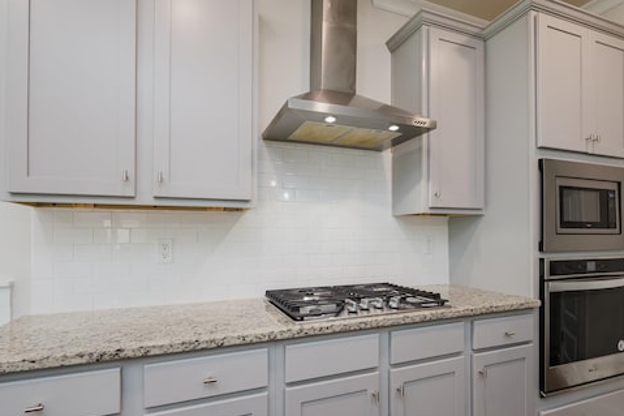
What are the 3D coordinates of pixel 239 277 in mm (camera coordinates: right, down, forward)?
(-415, 400, 2013)

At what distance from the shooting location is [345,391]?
4.88 feet

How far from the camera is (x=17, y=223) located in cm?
165

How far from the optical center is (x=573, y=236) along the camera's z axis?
6.70 feet

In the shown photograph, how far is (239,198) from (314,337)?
728 mm

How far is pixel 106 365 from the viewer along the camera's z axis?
3.88ft

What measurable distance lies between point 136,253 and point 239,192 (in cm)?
64

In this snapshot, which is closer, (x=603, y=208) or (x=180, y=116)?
(x=180, y=116)

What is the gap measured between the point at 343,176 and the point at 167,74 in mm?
1156

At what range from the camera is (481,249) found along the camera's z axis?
2.33 meters

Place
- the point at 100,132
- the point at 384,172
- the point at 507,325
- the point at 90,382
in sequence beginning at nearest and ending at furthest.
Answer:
the point at 90,382
the point at 100,132
the point at 507,325
the point at 384,172

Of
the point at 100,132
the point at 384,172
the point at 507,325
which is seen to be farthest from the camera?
the point at 384,172

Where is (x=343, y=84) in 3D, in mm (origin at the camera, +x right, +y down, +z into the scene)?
(183, -710, 2098)

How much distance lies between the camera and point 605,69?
2256mm

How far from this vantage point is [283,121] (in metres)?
1.82

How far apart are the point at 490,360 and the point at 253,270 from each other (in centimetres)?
137

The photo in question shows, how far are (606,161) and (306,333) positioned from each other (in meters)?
2.22

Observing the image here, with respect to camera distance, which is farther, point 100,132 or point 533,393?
point 533,393

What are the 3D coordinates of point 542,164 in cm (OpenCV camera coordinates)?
(131, -24, 200)

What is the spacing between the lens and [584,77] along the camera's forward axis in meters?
2.17

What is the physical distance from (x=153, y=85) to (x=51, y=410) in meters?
1.28

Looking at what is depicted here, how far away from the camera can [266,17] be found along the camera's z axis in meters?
2.19

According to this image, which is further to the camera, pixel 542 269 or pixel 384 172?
pixel 384 172
